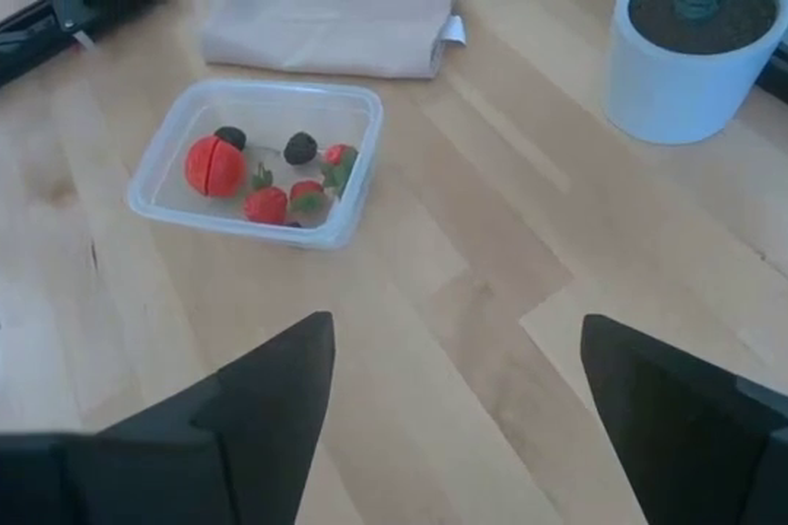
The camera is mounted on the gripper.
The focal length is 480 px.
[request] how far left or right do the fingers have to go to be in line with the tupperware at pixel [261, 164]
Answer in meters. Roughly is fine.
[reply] left 0.13 meters
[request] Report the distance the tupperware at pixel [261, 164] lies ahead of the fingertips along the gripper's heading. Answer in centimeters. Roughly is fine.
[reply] about 27 centimeters
